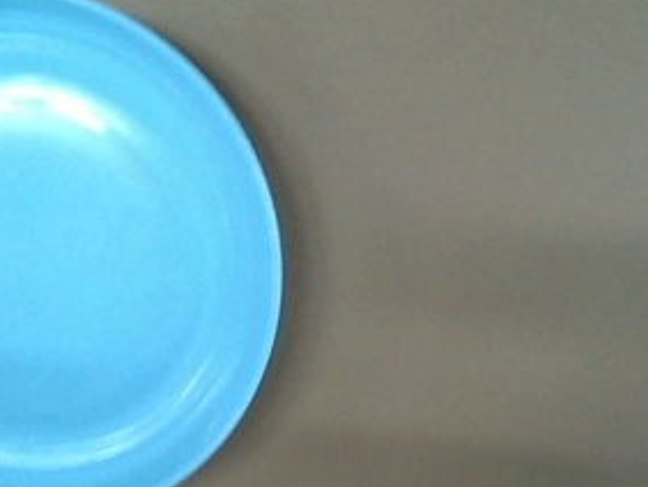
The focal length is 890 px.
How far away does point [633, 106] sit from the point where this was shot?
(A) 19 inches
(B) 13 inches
(B)
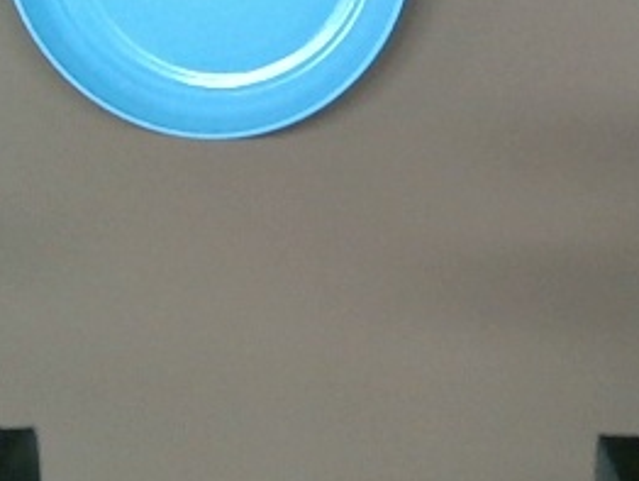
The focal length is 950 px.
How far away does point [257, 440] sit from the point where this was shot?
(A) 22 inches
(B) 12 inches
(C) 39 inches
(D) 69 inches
(A)
